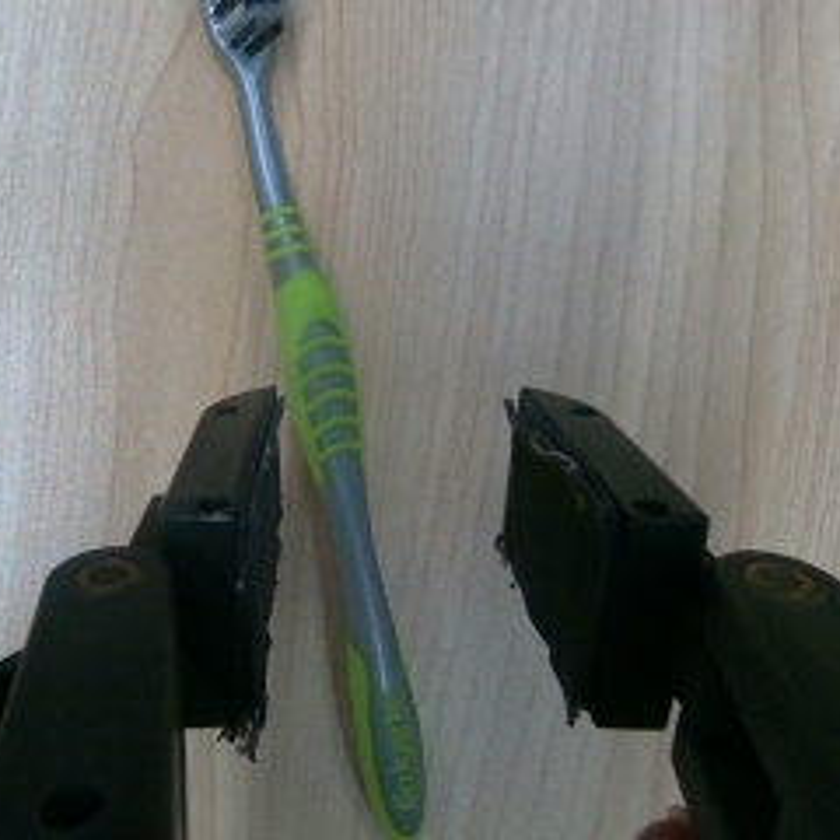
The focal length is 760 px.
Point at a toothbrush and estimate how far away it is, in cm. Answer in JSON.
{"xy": [330, 435], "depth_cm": 13.7}
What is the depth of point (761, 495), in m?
0.167
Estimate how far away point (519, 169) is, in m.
0.150
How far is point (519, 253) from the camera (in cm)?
15.2
